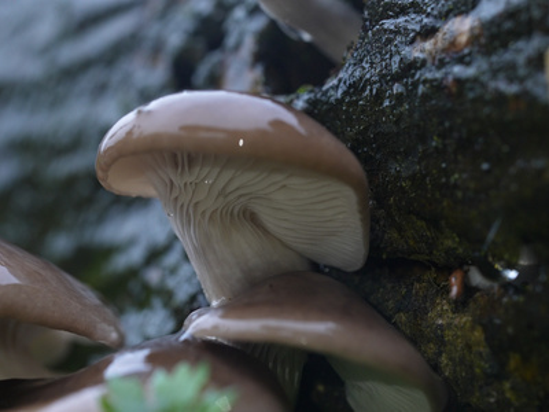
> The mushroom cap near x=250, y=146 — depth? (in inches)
Around 6 inches.
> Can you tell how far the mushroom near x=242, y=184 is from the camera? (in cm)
18 centimeters from the camera.
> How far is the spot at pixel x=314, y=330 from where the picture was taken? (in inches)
Roughly 6 inches.
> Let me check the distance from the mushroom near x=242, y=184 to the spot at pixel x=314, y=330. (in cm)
Roughly 4 centimeters in a straight line.
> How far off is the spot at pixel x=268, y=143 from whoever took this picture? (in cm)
Approximately 16 centimeters.
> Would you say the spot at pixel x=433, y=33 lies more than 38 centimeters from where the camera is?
No
